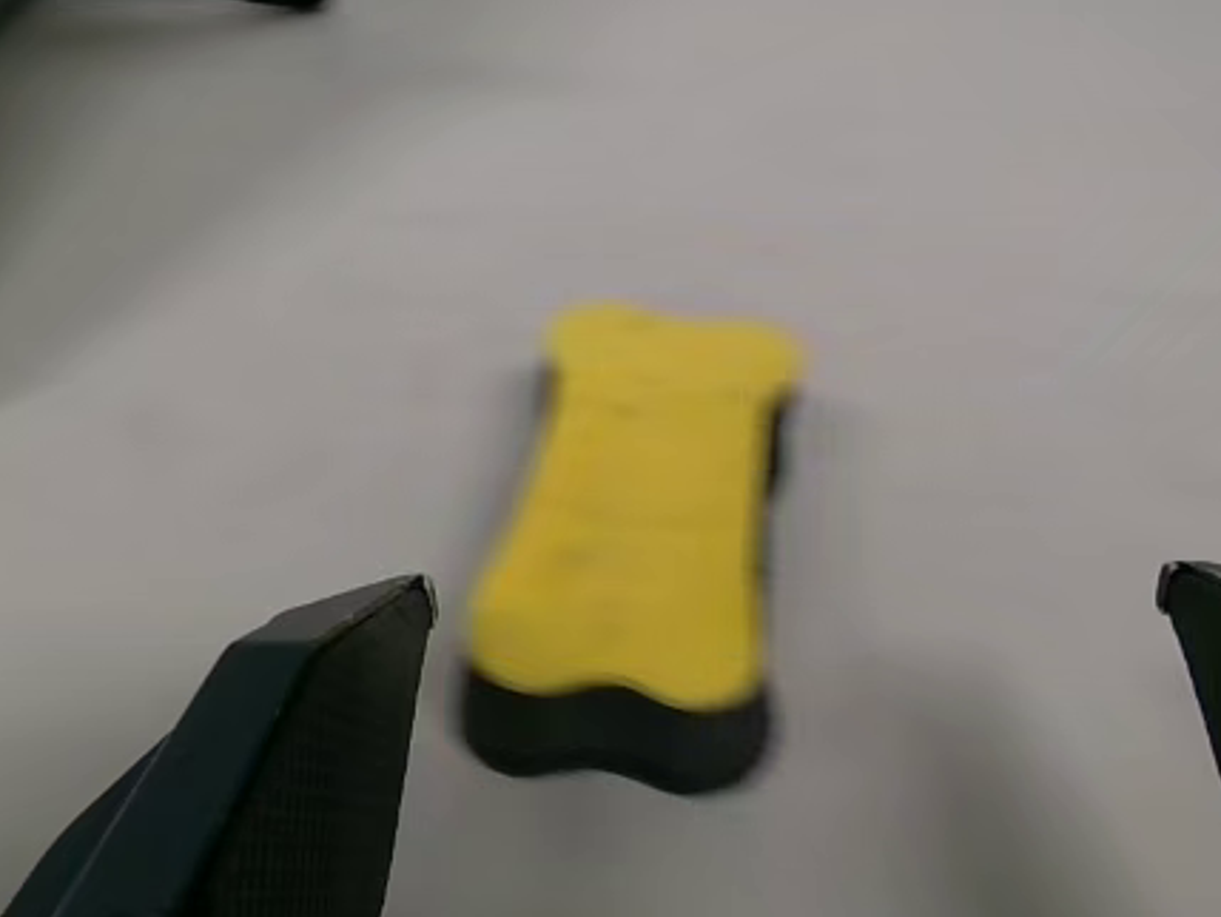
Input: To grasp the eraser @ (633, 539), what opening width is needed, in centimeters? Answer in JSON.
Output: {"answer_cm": 3}
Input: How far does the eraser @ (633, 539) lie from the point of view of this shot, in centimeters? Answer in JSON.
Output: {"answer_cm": 13}
